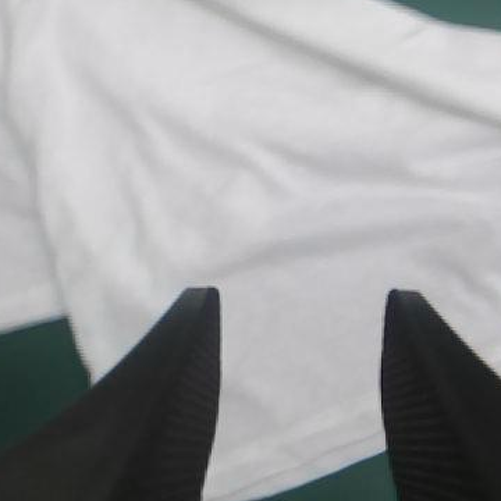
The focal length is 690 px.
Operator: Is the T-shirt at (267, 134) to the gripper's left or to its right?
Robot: left
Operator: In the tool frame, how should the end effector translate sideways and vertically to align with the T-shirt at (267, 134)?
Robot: left 16 millimetres, down 45 millimetres
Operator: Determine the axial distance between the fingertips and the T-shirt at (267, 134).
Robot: roughly 244 millimetres
